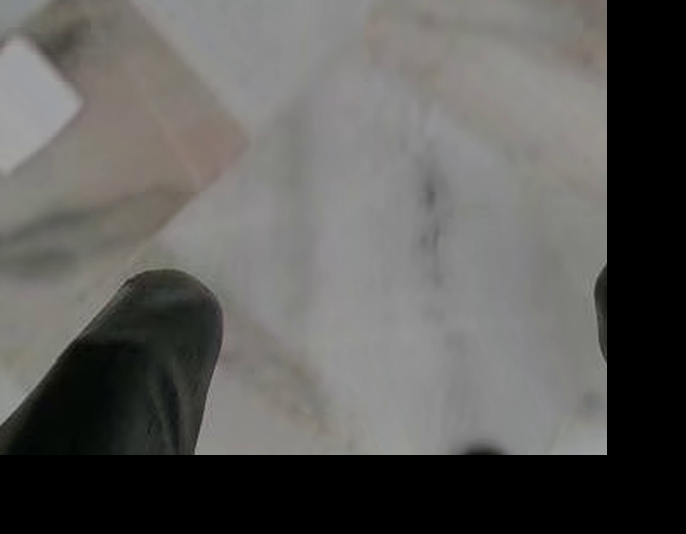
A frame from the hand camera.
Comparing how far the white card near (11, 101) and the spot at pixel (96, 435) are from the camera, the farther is the white card near (11, 101).
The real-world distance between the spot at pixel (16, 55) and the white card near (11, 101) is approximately 45 mm.
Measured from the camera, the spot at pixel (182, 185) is 682 mm away.
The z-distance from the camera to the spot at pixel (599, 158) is 643 mm.
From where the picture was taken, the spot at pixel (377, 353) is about 638 mm away.
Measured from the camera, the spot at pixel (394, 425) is 627 mm away.
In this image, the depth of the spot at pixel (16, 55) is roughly 710 mm.
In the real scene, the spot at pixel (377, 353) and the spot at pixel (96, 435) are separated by 589 mm, point to point.
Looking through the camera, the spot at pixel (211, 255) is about 669 mm away.
